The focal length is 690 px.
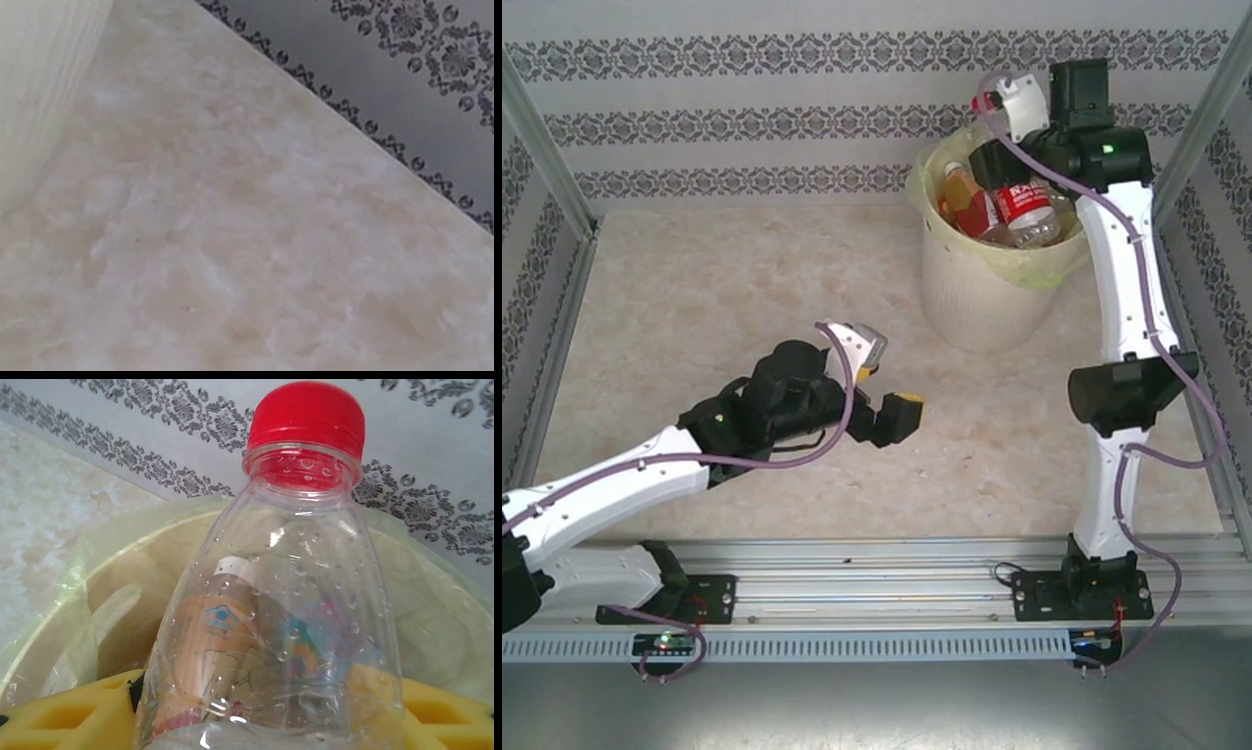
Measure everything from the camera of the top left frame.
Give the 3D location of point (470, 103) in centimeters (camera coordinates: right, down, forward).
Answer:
(20.3, -7.2, 65.3)

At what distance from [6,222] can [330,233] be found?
23.8cm

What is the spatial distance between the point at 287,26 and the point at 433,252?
295mm

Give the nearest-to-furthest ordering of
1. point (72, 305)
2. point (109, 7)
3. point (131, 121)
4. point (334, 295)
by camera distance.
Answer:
point (109, 7) < point (72, 305) < point (334, 295) < point (131, 121)

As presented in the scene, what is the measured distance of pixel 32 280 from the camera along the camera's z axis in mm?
389

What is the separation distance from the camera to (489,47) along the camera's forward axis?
0.626 metres

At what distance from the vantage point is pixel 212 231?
475 millimetres

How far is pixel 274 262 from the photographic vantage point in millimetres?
477

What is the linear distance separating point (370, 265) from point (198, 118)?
178mm

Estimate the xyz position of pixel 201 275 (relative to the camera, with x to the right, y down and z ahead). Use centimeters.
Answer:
(-3.0, 5.9, 44.3)

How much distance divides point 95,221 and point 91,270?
0.133 feet

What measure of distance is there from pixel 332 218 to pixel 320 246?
3.7 cm

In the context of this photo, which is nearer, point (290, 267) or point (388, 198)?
point (290, 267)

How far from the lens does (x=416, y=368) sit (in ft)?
1.514

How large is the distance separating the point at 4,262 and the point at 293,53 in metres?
0.434

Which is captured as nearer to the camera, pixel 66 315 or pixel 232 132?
pixel 66 315

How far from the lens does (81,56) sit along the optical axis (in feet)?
1.186

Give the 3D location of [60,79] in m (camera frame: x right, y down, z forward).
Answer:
(-0.096, -0.053, 0.352)

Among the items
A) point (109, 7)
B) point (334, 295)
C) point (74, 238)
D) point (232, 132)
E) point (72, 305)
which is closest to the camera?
point (109, 7)

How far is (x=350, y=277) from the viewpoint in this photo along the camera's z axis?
49.8 cm

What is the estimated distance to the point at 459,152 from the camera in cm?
67.6

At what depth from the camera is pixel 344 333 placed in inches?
18.02

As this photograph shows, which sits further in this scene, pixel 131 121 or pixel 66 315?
pixel 131 121
